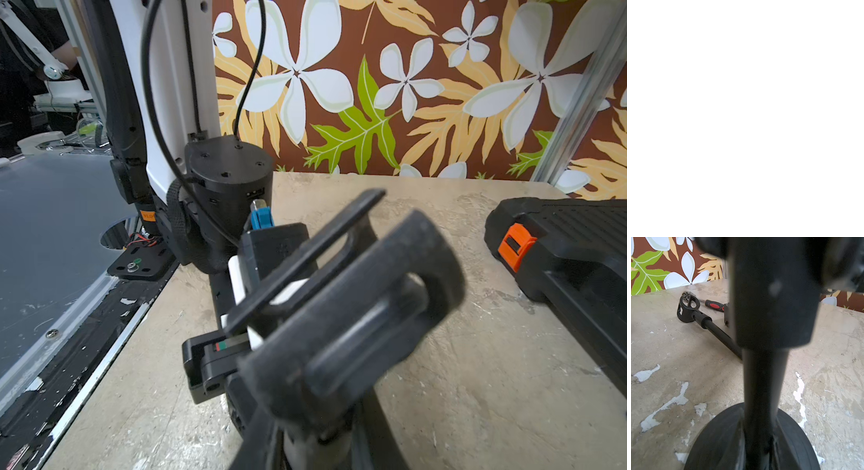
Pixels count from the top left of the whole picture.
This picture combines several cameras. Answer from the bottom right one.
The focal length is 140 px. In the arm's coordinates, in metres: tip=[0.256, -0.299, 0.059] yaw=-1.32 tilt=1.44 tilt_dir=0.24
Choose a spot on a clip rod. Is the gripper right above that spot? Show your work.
Clip rod: at (718, 333)
Spot straight below the gripper: (754, 456)
Gap right in the picture ≈ -0.072 m
Gap up in the picture ≈ 0.163 m
Picture right, in the arm's axes = (cos(yaw), sin(yaw)) = (cos(-1.32), sin(-1.32)) = (0.248, -0.969)
Picture up, in the arm's axes = (-sin(yaw), cos(yaw)) = (0.969, 0.248)
Move = gap right · picture right + gap up · picture up = -0.072 · (0.248, -0.969) + 0.163 · (0.969, 0.248) = (0.140, 0.110) m
Target = tip + move = (0.256, -0.299) + (0.140, 0.110) = (0.396, -0.189) m
Length of the move = √(0.140² + 0.110²) = 0.178 m
Lined up (within 0.02 m)? 0.178 ≥ 0.02, so no
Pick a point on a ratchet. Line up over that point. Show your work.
Ratchet: at (713, 304)
Spot straight below the gripper: (754, 456)
Gap right in the picture ≈ -0.122 m
Gap up in the picture ≈ 0.314 m
Picture right, in the arm's axes = (cos(yaw), sin(yaw)) = (cos(-1.32), sin(-1.32)) = (0.248, -0.969)
Picture up, in the arm's axes = (-sin(yaw), cos(yaw)) = (0.969, 0.248)
Move = gap right · picture right + gap up · picture up = -0.122 · (0.248, -0.969) + 0.314 · (0.969, 0.248) = (0.274, 0.196) m
Target = tip + move = (0.256, -0.299) + (0.274, 0.196) = (0.530, -0.103) m
Length of the move = √(0.274² + 0.196²) = 0.337 m
Lined up before the move (within 0.02 m)? 0.337 ≥ 0.02, so no
